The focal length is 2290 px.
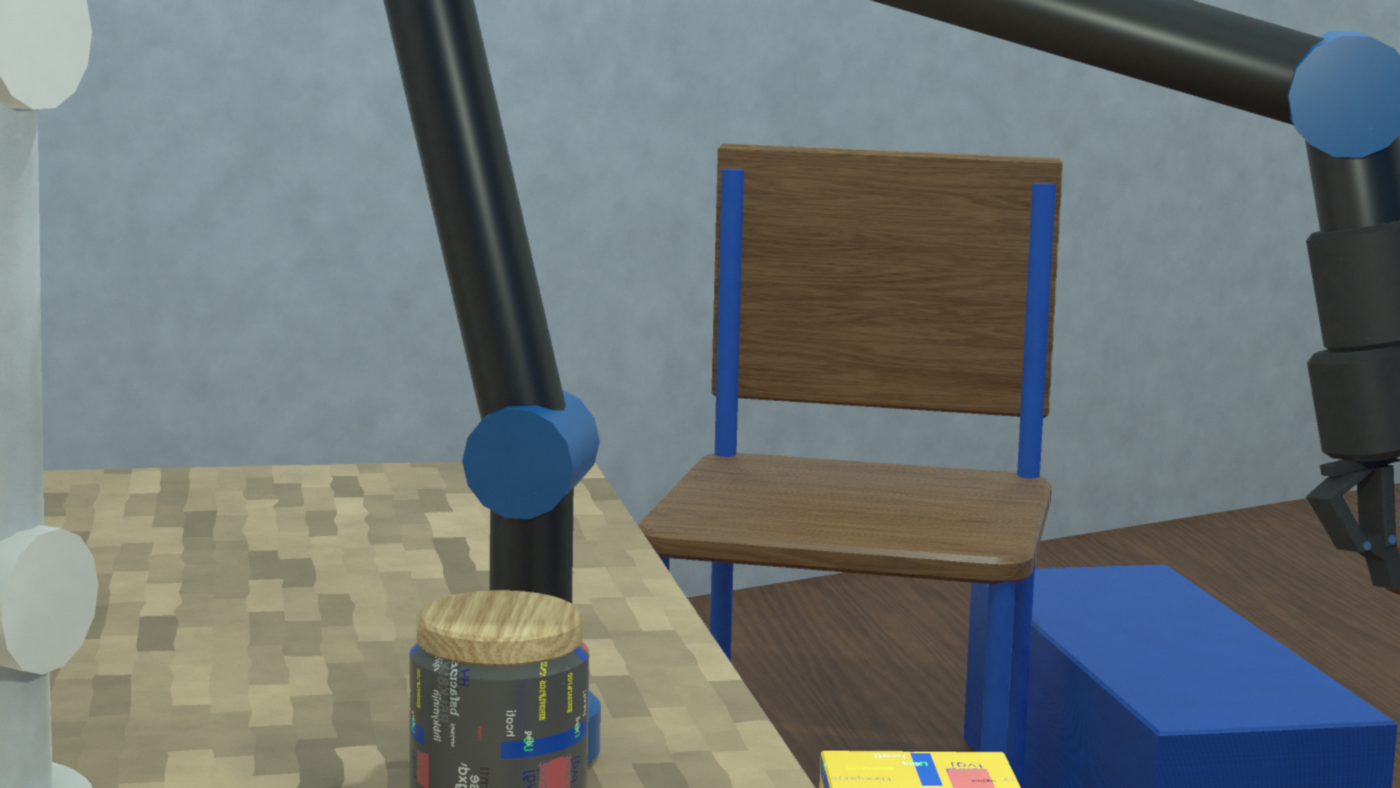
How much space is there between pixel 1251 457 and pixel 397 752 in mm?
3493

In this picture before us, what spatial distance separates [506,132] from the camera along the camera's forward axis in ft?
11.583

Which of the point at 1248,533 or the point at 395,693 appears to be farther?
the point at 1248,533

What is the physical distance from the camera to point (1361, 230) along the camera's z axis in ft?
3.866

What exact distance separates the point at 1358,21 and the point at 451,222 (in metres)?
3.629

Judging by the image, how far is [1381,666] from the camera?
11.800ft

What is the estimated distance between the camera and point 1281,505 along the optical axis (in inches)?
182.00

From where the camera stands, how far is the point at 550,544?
4.213ft

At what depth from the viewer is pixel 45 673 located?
1.152 metres

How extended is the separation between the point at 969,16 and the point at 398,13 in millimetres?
308

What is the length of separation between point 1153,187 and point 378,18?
1624 millimetres

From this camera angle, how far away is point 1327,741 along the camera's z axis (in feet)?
8.441

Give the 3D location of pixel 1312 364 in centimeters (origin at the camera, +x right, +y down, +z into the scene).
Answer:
(32.5, -1.6, 121.3)

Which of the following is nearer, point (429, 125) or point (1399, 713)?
point (429, 125)

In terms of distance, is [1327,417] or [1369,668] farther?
[1369,668]

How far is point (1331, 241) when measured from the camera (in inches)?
46.74

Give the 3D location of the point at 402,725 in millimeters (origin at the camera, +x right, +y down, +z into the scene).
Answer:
(-179, 199, 1375)
